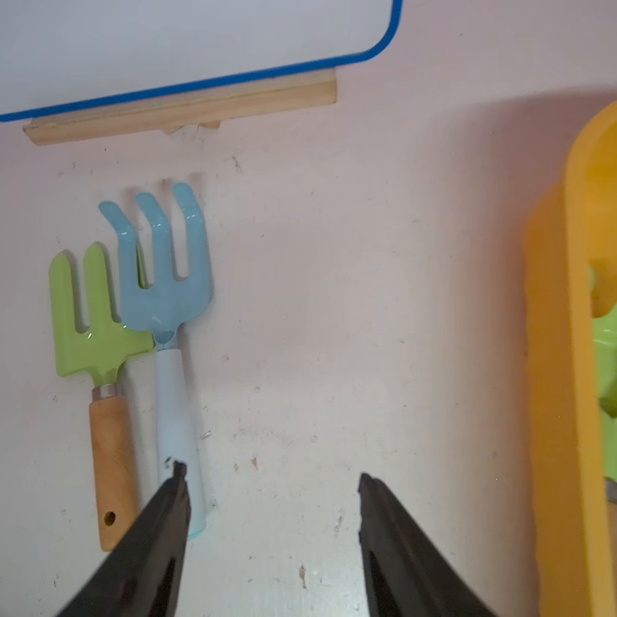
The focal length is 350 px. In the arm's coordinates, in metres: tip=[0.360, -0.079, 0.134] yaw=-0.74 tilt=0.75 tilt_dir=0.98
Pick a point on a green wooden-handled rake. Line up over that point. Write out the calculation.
Green wooden-handled rake: pixel (94, 330)
Going straight down, the gripper lands at: (296, 448)
Gap right in the picture ≈ -0.140 m
Gap up in the picture ≈ 0.071 m
Picture right, in the arm's axes = (cos(yaw), sin(yaw)) = (cos(-0.74), sin(-0.74)) = (0.738, -0.674)
Picture up, in the arm's axes = (-sin(yaw), cos(yaw)) = (0.674, 0.738)
Move = gap right × picture right + gap up × picture up = -0.140 × (0.738, -0.674) + 0.071 × (0.674, 0.738) = (-0.055, 0.147) m
New position = tip + move = (0.360, -0.079) + (-0.055, 0.147) = (0.305, 0.068) m
Length of the move = √((-0.055)² + 0.147²) = 0.157 m
Lined up before moving (within 0.02 m)? 0.157 ≥ 0.02, so no
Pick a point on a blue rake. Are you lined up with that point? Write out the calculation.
Blue rake: pixel (165, 300)
Going straight down, the gripper lands at: (296, 448)
Gap right in the picture ≈ -0.089 m
Gap up in the picture ≈ 0.090 m
Picture right, in the arm's axes = (cos(yaw), sin(yaw)) = (cos(-0.74), sin(-0.74)) = (0.738, -0.674)
Picture up, in the arm's axes = (-sin(yaw), cos(yaw)) = (0.674, 0.738)
Move = gap right × picture right + gap up × picture up = -0.089 × (0.738, -0.674) + 0.090 × (0.674, 0.738) = (-0.005, 0.126) m
New position = tip + move = (0.360, -0.079) + (-0.005, 0.126) = (0.355, 0.047) m
Length of the move = √((-0.005)² + 0.126²) = 0.126 m
Lined up (within 0.02 m)? 0.126 ≥ 0.02, so no
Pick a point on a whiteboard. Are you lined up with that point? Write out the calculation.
Whiteboard: pixel (121, 41)
Going straight down, the gripper lands at: (296, 448)
Gap right in the picture ≈ -0.094 m
Gap up in the picture ≈ 0.219 m
Picture right, in the arm's axes = (cos(yaw), sin(yaw)) = (cos(-0.74), sin(-0.74)) = (0.738, -0.674)
Picture up, in the arm's axes = (-sin(yaw), cos(yaw)) = (0.674, 0.738)
Move = gap right × picture right + gap up × picture up = -0.094 × (0.738, -0.674) + 0.219 × (0.674, 0.738) = (0.078, 0.225) m
New position = tip + move = (0.360, -0.079) + (0.078, 0.225) = (0.438, 0.146) m
Length of the move = √(0.078² + 0.225²) = 0.238 m
Lined up (within 0.02 m)? 0.238 ≥ 0.02, so no
